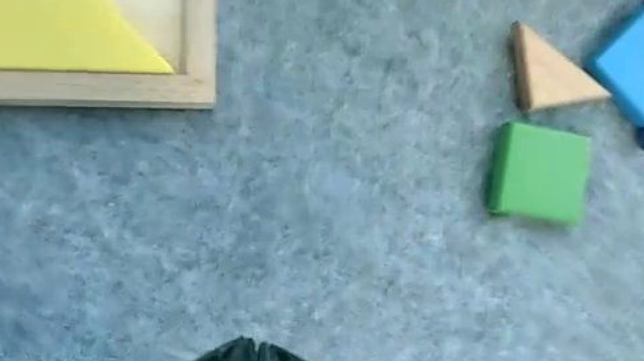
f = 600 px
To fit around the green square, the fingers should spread 1.4 in.
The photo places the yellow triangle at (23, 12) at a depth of 7.9 in.
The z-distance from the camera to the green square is 9.0 in.
